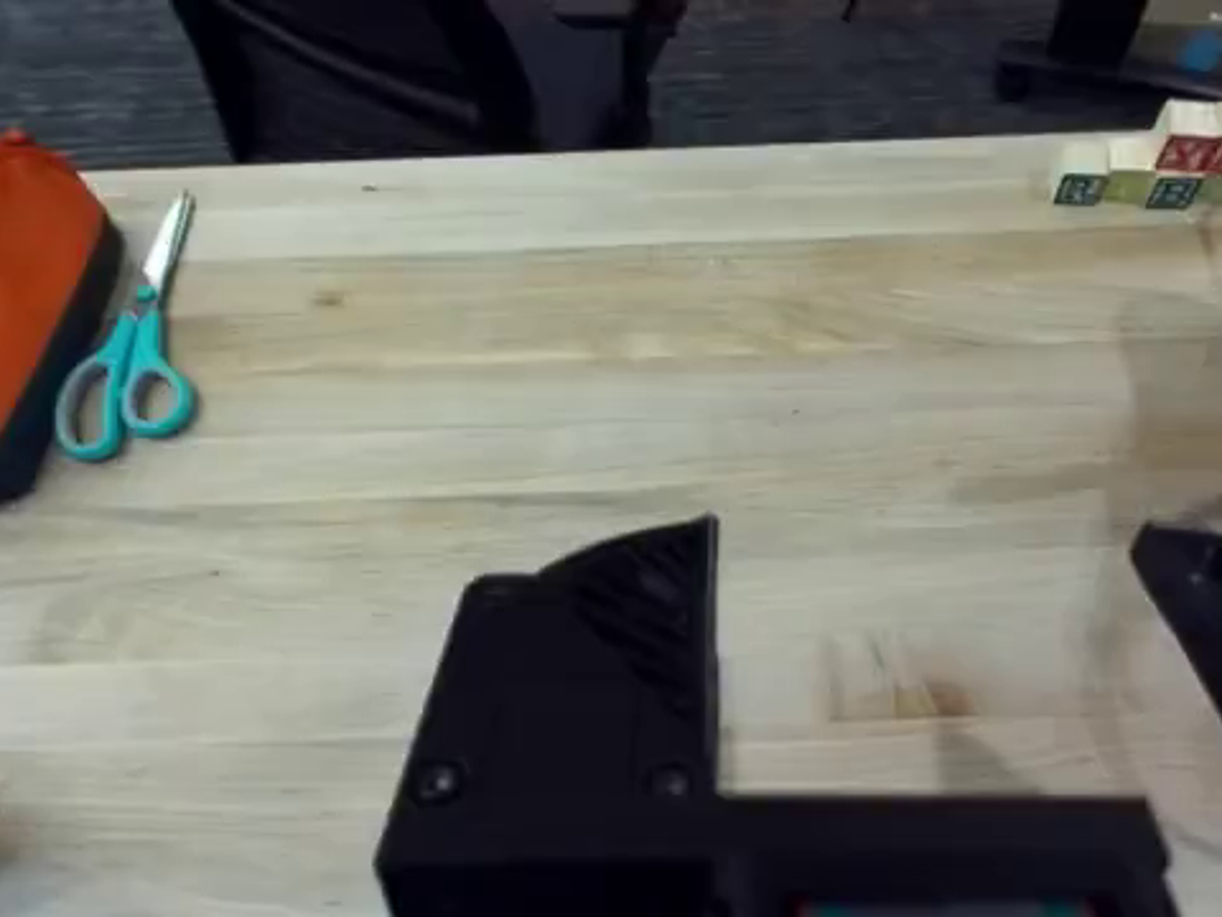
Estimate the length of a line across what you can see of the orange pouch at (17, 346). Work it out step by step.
Physical size ~ 22.6 cm
Endpoints: (17, 133), (17, 495)
Size in pixels = 495 - 133 = 362 px
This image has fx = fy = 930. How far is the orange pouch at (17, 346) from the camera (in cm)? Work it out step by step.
Distance from the camera = focal length * physical size / size in pixels = 930 * 22.6 / 362 = 58.1 cm
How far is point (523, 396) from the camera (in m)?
0.573
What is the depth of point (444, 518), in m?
0.536
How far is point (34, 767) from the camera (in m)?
0.478
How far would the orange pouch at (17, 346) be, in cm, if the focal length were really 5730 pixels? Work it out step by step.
Distance from the camera = focal length * physical size / size in pixels = 5730 * 22.6 / 362 = 357.7 cm
